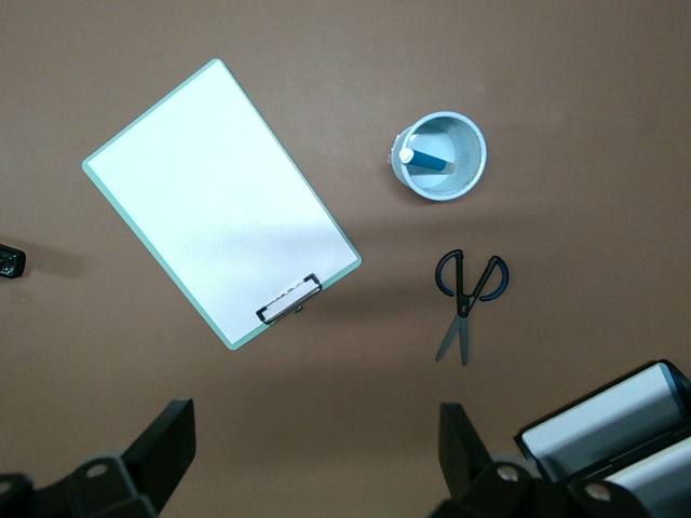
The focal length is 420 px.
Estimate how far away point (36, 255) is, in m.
0.547
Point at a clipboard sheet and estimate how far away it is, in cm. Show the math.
Position in the image: (198, 175)
Opposite edges: (148, 110), (288, 288)
Apparent size = √((288 − 148)² + (288 − 110)²) = 226 px
True size ≈ 28.2 cm
Depth = focal length × true size ÷ apparent size = 420 × 28.2 ÷ 226 = 52.4 cm
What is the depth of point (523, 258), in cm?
55.5
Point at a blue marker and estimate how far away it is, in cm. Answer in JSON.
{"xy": [411, 157], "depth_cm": 41.0}
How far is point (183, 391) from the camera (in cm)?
58.8
